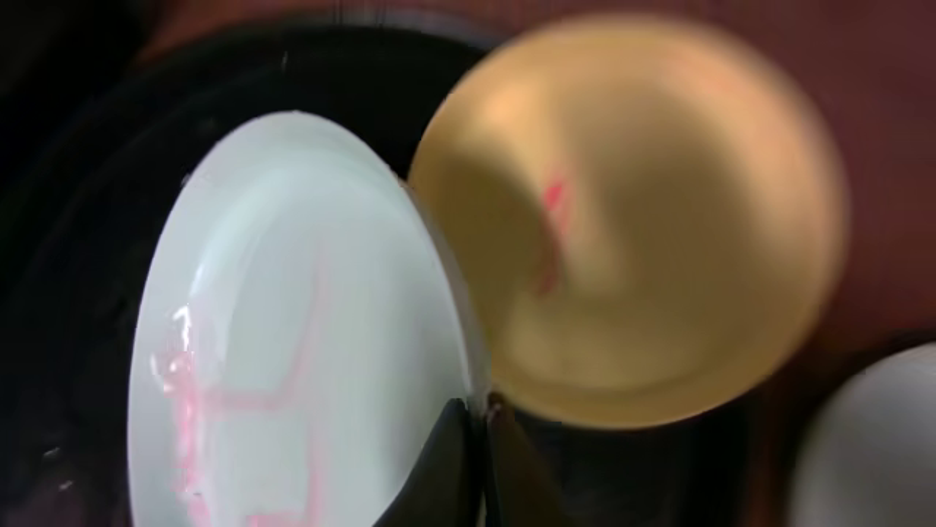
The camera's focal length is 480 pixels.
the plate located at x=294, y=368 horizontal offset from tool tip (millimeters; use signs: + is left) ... +43
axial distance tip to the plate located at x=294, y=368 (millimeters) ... 27
